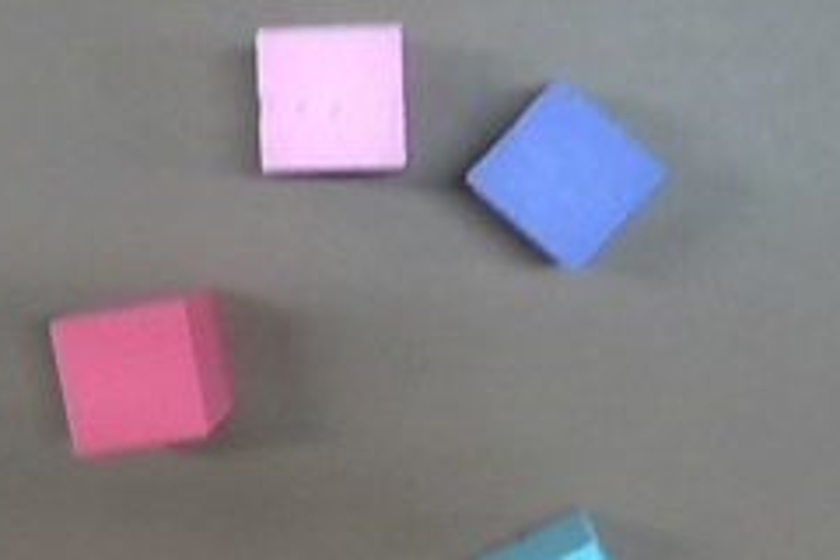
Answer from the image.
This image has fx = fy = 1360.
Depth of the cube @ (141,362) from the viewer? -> Estimated at 57.4 centimetres.
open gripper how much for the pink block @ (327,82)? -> About 6.1 centimetres.
